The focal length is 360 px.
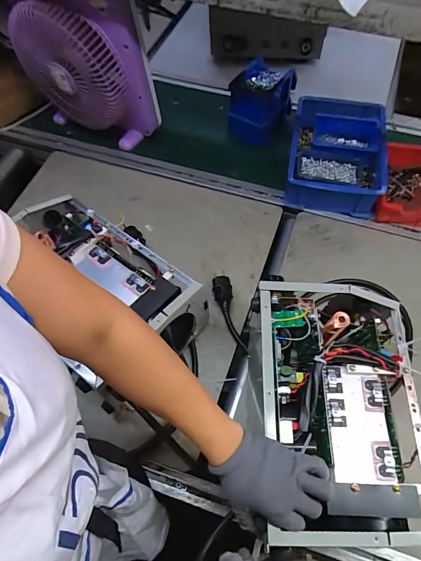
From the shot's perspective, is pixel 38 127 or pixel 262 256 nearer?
pixel 262 256

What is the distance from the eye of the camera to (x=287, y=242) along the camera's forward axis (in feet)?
2.61

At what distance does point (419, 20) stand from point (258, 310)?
1.569ft

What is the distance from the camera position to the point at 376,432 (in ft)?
1.55

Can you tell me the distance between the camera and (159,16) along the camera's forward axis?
124.7cm

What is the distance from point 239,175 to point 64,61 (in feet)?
1.42

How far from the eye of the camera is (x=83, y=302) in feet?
1.11

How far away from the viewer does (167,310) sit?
543 mm

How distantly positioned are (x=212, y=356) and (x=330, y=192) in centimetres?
43.1

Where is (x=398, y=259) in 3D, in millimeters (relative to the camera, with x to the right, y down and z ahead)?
(398, -41, 749)

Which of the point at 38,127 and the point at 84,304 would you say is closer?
the point at 84,304

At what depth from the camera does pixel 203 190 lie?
0.90 meters

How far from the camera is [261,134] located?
0.88 m

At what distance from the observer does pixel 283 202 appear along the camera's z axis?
84.9 cm

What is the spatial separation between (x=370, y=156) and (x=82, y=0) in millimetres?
652

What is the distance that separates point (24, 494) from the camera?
0.21 m

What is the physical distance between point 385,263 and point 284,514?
558 mm

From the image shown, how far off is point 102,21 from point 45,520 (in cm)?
83.2

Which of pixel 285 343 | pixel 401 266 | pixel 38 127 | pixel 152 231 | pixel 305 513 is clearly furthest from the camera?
pixel 38 127

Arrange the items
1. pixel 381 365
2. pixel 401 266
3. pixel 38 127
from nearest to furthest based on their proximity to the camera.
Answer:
pixel 381 365 → pixel 401 266 → pixel 38 127

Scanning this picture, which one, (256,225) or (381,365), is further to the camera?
(256,225)

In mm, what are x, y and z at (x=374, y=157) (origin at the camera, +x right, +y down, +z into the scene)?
(377, -276, 838)

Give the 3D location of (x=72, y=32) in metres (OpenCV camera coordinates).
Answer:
(-0.270, -0.483, 0.779)
